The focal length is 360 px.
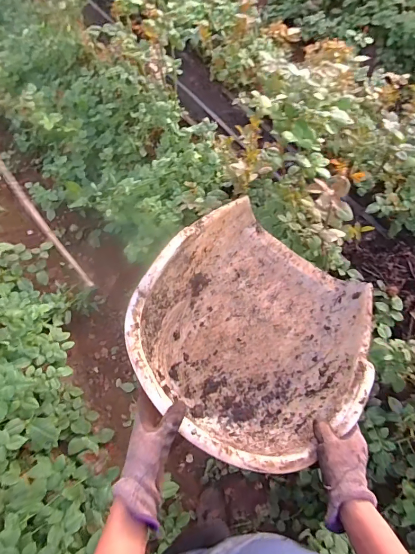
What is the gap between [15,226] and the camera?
1.728m

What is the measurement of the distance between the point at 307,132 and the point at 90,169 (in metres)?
1.112

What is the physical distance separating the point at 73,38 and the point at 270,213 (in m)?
1.273

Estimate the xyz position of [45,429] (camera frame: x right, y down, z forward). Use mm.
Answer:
(-485, 457, 1080)

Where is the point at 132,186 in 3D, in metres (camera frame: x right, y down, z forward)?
(-0.278, -0.333, 1.326)

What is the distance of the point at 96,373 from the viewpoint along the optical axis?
4.629ft

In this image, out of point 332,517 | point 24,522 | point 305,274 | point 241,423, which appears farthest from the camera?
point 24,522

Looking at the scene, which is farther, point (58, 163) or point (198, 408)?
point (58, 163)

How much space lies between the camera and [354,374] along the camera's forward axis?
609mm

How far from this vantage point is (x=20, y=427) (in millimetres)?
1025

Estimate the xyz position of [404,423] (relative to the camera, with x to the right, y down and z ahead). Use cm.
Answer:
(49.5, 36.9, 90.6)

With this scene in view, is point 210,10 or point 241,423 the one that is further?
point 210,10

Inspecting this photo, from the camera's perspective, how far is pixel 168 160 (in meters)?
1.328

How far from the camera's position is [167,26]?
127.3 cm

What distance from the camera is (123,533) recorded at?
41.8 centimetres

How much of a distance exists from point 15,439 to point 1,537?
212 mm

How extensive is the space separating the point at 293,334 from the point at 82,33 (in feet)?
5.534

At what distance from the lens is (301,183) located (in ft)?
3.527

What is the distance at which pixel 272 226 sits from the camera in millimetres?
1162

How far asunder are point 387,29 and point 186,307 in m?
2.006

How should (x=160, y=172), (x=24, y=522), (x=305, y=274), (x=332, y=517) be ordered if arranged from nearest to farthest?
(x=332, y=517) → (x=305, y=274) → (x=24, y=522) → (x=160, y=172)

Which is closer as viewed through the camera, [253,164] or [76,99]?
[253,164]

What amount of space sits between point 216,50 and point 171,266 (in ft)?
4.586
